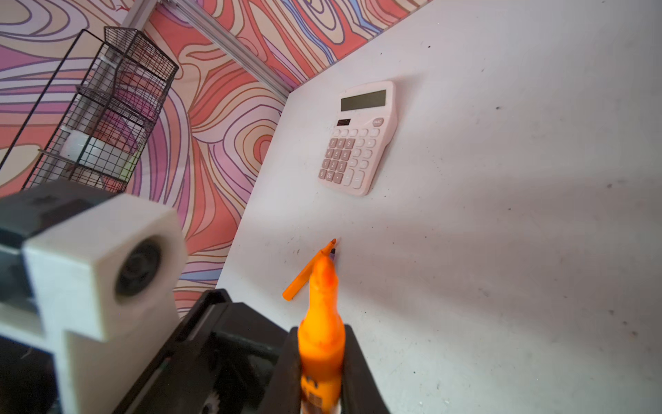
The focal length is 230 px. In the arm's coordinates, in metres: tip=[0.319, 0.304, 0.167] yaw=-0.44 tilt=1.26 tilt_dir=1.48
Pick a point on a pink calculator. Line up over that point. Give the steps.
Pink calculator: pixel (358, 139)
Where the gripper would land: (458, 360)
Gap right in the image ~ -0.037 m
Gap up in the image ~ 0.257 m
Image right, in the arm's axes = (cos(yaw), sin(yaw)) = (cos(-0.44), sin(-0.44)) = (0.905, -0.426)
Image up, in the arm's axes = (-sin(yaw), cos(yaw)) = (0.426, 0.905)
Move = gap right * image right + gap up * image up = -0.037 * (0.905, -0.426) + 0.257 * (0.426, 0.905) = (0.076, 0.248) m
Target = tip + move = (0.319, 0.304) + (0.076, 0.248) = (0.395, 0.552) m
Distance to move = sqrt(0.076**2 + 0.248**2) = 0.259 m
Lined up to begin with (within 0.02 m)? 0.259 >= 0.02, so no
